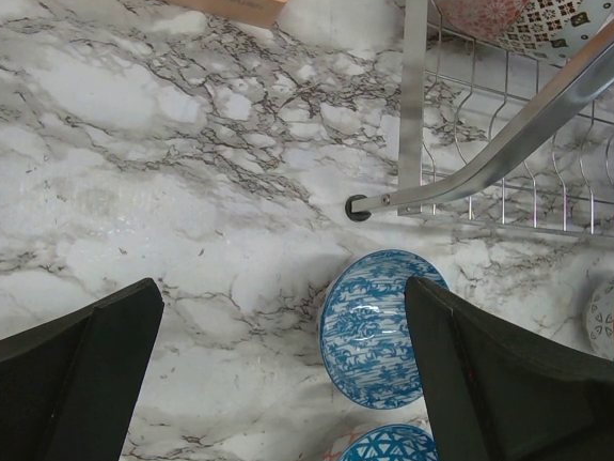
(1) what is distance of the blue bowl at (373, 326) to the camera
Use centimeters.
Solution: 35.9
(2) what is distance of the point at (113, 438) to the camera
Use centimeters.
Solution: 11.3
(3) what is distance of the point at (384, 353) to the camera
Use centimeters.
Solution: 35.5
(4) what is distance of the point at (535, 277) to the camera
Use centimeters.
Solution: 44.4
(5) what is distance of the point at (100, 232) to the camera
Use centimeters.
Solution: 29.3
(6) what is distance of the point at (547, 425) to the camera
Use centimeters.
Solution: 6.1
